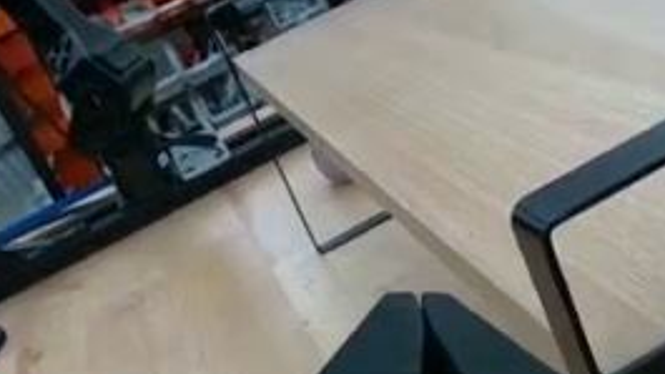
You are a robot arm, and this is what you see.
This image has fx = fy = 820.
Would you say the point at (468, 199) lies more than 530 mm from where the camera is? No
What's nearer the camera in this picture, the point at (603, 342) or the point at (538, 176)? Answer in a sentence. Out of the point at (603, 342) and the point at (538, 176), closest to the camera is the point at (603, 342).
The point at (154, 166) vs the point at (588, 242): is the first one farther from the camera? Yes
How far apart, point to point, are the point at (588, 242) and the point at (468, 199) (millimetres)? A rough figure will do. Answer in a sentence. The real-world distance between the point at (588, 242) and the point at (468, 199) is approximately 45 mm.
